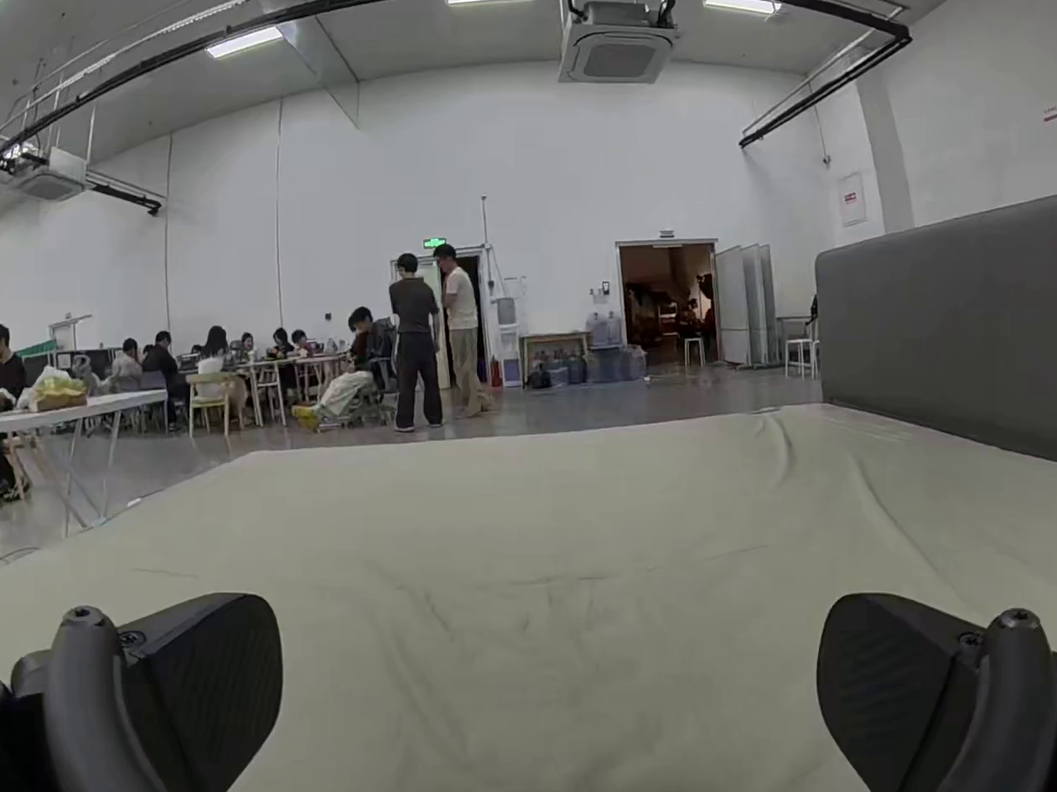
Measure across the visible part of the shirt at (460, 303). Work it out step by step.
Actual size ≈ 63.2 cm
Edge pixels: (455, 268), (464, 329)
Apparent size = √((464 - 455)² + (329 - 268)²) = 62 px
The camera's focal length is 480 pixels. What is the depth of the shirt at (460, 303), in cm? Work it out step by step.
Depth = focal length · actual size / apparent size = 480 · 63.2 / 62 = 489.3 cm
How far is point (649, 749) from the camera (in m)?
0.28
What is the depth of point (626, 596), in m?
0.52
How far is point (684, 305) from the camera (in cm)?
814.4
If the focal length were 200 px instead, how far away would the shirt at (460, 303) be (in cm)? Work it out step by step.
Depth = focal length · actual size / apparent size = 200 · 63.2 / 62 = 203.9 cm
